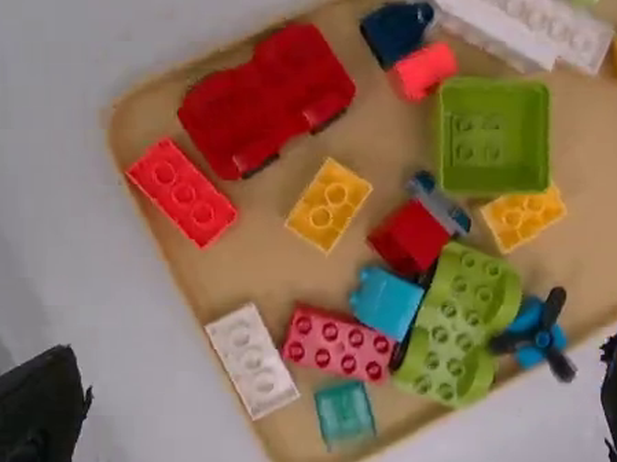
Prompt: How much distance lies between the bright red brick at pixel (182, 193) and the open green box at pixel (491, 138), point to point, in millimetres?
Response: 186 mm

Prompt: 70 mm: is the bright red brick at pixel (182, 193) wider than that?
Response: no

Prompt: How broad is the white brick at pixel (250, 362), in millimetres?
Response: 33 mm

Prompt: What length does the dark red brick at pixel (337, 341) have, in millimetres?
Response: 64 mm

